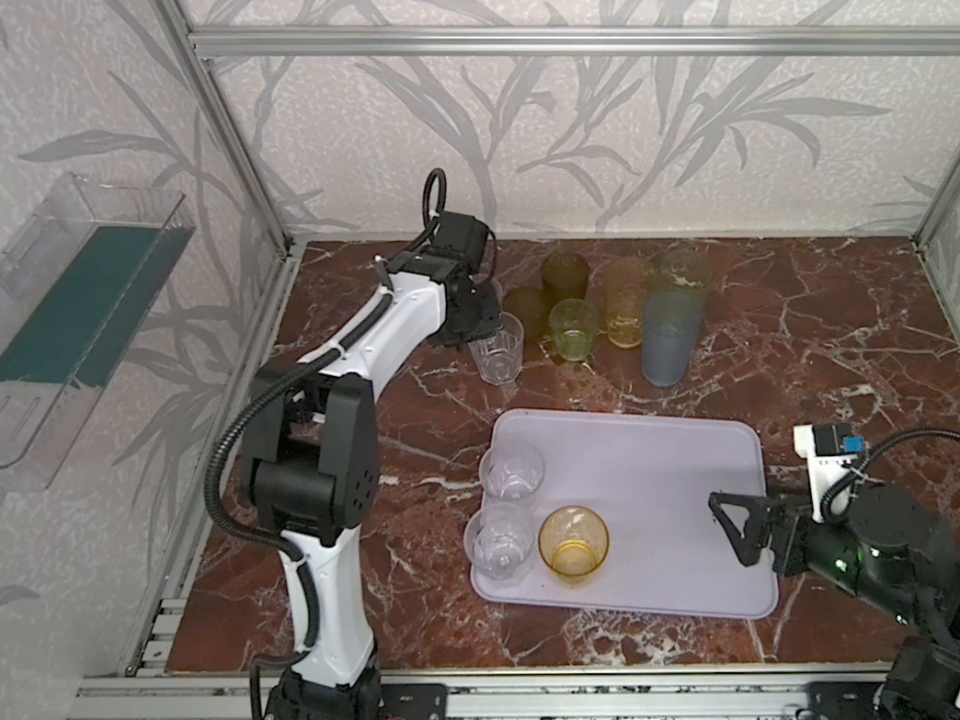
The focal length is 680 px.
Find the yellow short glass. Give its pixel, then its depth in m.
(575, 540), 0.869 m
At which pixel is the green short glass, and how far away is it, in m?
(575, 321), 1.072 m
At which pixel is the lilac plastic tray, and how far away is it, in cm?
(654, 480), 96.7 cm
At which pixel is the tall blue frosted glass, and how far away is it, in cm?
(673, 316), 103.5 cm
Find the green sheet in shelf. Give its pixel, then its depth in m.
(110, 286), 0.676 m
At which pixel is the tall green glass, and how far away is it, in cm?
(686, 259), 127.0 cm
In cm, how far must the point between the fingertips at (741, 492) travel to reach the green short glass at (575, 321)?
42.0
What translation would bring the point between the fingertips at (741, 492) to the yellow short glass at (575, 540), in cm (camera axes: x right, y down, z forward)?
-18.1, 10.0, 13.3
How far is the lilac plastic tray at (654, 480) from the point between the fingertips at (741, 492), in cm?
24.5
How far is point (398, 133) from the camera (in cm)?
111.3
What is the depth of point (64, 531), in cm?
76.4
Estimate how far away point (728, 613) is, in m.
0.823
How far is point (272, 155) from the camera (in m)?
1.137
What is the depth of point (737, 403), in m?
1.024
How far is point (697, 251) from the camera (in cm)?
122.9
